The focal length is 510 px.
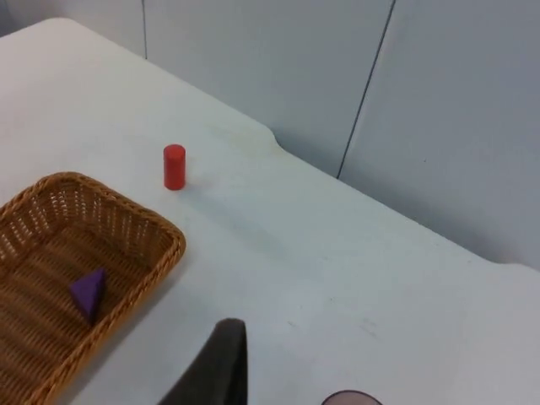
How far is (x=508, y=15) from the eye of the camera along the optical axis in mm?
550

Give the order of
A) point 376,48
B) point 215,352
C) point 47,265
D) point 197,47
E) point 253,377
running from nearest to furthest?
point 215,352, point 253,377, point 47,265, point 376,48, point 197,47

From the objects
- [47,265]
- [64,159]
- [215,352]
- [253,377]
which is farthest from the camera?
[64,159]

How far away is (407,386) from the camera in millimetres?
563

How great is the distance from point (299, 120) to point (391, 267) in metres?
0.275

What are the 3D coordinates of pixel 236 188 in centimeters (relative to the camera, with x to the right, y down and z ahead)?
(-4.7, -4.2, 74.3)

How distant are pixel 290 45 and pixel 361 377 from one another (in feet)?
1.493

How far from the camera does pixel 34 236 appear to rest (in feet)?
2.004

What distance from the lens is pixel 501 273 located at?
699mm

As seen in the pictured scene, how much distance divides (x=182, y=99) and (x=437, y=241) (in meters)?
0.472

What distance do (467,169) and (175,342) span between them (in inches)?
17.04

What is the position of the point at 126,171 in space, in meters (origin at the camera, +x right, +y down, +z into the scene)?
(-0.202, -0.065, 0.734)

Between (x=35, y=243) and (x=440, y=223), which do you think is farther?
(x=440, y=223)

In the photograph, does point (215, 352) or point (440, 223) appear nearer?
point (215, 352)

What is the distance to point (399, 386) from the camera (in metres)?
0.561

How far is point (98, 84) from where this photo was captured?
869mm

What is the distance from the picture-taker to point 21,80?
0.846 meters

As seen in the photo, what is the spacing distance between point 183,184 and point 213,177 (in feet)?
0.167

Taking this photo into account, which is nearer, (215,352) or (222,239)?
(215,352)

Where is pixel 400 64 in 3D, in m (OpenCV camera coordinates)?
(0.165, -0.192, 0.652)

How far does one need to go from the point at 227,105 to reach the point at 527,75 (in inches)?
18.52

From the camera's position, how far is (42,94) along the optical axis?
0.829 metres

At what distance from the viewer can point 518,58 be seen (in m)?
0.569
